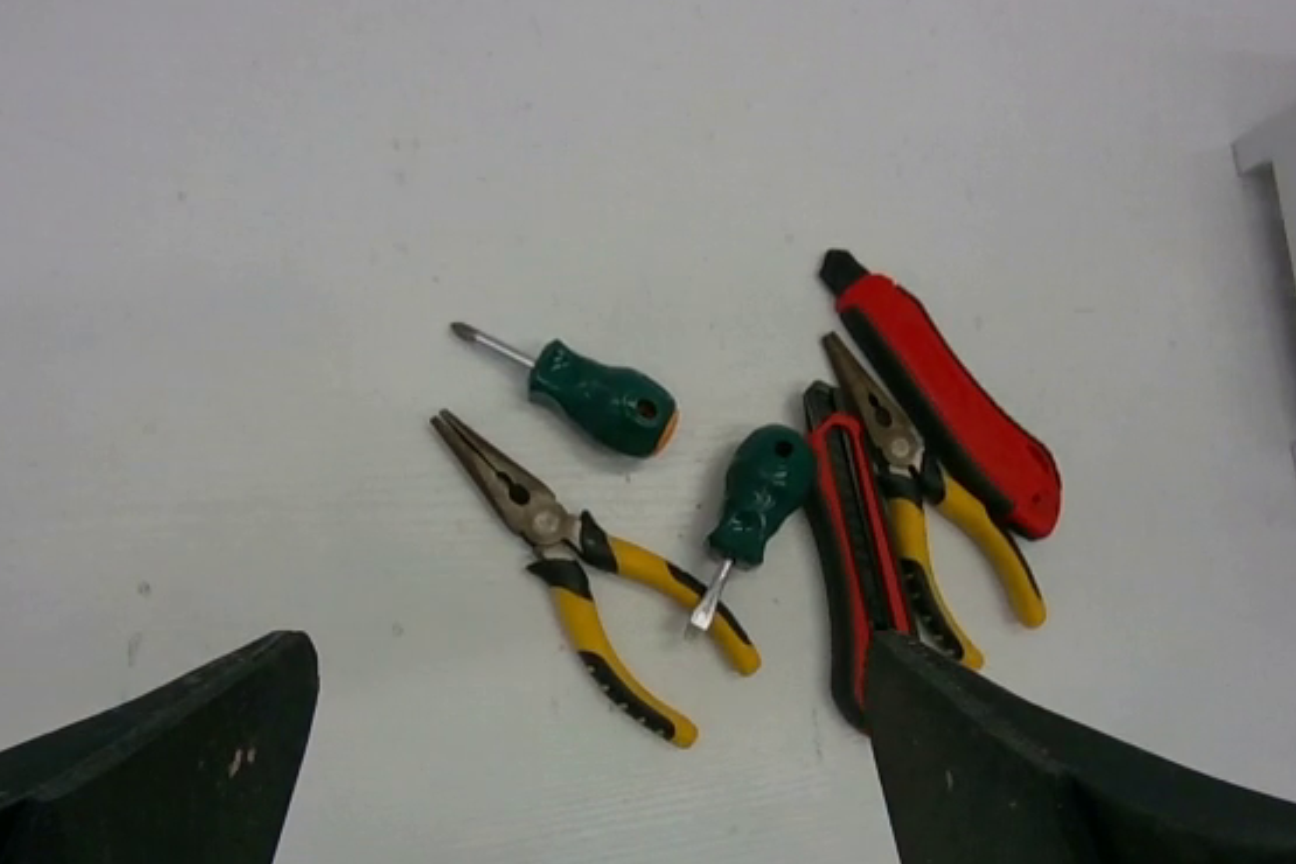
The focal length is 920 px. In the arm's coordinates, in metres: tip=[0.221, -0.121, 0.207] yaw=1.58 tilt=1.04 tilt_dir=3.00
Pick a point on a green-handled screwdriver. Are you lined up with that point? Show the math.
Green-handled screwdriver: pixel (619, 407)
Spot straight below the gripper: (474, 667)
Error right in the image ~ 0.052 m
Error up in the image ~ 0.099 m
Image right, in the arm's axes = (cos(yaw), sin(yaw)) = (cos(1.58), sin(1.58)) = (-0.009, 1.000)
Image up, in the arm's axes = (-sin(yaw), cos(yaw)) = (-1.000, -0.009)
Move = error right * image right + error up * image up = 0.052 * (-0.009, 1.000) + 0.099 * (-1.000, -0.009) = (-0.099, 0.051) m
Target = tip + move = (0.221, -0.121) + (-0.099, 0.051) = (0.122, -0.070) m
Length of the move = sqrt((-0.099)**2 + 0.051**2) = 0.111 m
Lined up (within 0.02 m)? 0.111 >= 0.02, so no
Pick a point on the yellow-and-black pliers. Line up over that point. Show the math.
Yellow-and-black pliers: pixel (561, 538)
Spot straight below the gripper: (474, 667)
Error right in the image ~ 0.032 m
Error up in the image ~ 0.050 m
Image right, in the arm's axes = (cos(yaw), sin(yaw)) = (cos(1.58), sin(1.58)) = (-0.009, 1.000)
Image up, in the arm's axes = (-sin(yaw), cos(yaw)) = (-1.000, -0.009)
Move = error right * image right + error up * image up = 0.032 * (-0.009, 1.000) + 0.050 * (-1.000, -0.009) = (-0.050, 0.032) m
Target = tip + move = (0.221, -0.121) + (-0.050, 0.032) = (0.171, -0.089) m
Length of the move = sqrt((-0.050)**2 + 0.032**2) = 0.059 m
Lined up to begin with (within 0.02 m)? 0.059 >= 0.02, so no
